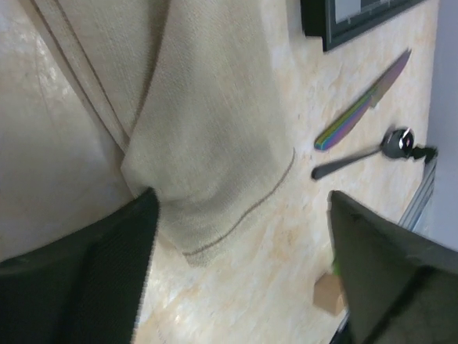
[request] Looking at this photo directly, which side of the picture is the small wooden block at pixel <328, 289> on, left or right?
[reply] Right
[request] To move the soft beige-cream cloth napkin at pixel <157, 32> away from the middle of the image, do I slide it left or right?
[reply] Left
